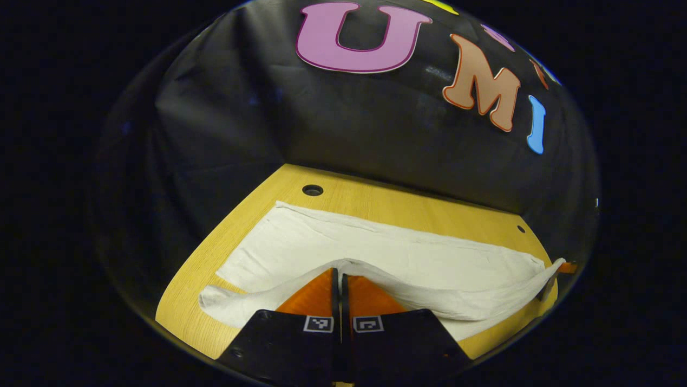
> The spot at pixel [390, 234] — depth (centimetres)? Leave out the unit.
34.9
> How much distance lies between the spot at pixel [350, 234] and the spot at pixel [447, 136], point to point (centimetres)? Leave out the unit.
36.5
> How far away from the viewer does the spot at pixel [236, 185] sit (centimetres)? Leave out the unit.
43.1
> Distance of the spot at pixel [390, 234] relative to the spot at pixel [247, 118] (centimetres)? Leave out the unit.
47.5
